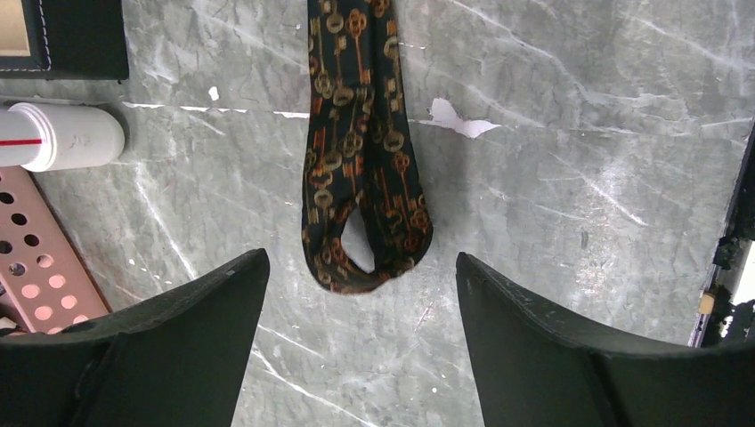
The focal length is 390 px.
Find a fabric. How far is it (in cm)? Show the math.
Position in the image: (360, 165)
Edge pixels: (307, 146), (411, 146)
Size in the image = 411 - 307 = 104 px
Real size ≈ 5.0 cm
Distance from the camera = focal length × real size / size in the image = 390 × 5.0 / 104 = 18.8 cm
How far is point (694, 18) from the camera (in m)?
0.155
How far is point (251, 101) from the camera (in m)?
0.208
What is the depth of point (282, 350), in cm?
23.9
